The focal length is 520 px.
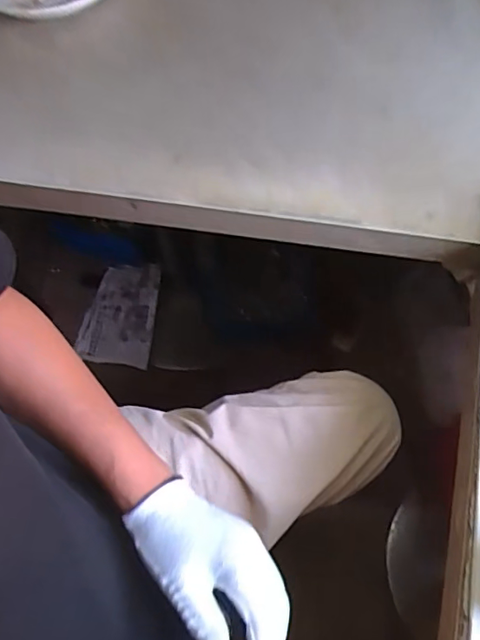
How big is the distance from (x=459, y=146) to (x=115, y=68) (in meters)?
0.417

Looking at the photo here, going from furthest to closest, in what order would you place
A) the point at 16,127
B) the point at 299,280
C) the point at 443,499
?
1. the point at 299,280
2. the point at 443,499
3. the point at 16,127

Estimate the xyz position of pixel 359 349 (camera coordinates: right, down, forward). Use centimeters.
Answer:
(29.9, 7.4, 127.0)

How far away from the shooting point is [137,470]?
16.16 inches

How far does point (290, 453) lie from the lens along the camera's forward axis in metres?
0.579

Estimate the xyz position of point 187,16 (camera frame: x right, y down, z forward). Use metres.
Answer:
(-0.060, -0.354, 0.659)

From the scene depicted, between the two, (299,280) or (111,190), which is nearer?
(111,190)

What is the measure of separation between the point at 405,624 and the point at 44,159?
104.1 cm

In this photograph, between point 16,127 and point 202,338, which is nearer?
point 16,127

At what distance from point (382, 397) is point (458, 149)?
0.310 meters

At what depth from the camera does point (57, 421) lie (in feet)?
1.360

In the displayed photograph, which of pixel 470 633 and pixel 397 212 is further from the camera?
pixel 397 212

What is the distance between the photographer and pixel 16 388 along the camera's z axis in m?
0.413

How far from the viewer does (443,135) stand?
2.073 ft

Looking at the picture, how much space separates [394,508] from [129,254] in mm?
887

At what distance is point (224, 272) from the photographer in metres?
1.331

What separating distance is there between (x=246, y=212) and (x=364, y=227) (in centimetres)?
13.0

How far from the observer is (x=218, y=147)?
24.16 inches

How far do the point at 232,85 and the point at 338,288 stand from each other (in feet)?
2.335

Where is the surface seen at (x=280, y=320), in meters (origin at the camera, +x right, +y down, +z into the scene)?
(0.105, 0.004, 1.311)

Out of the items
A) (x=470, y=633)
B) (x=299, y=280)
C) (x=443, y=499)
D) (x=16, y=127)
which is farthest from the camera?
(x=299, y=280)

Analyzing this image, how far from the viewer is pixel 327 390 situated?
2.077ft

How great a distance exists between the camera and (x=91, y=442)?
16.22 inches
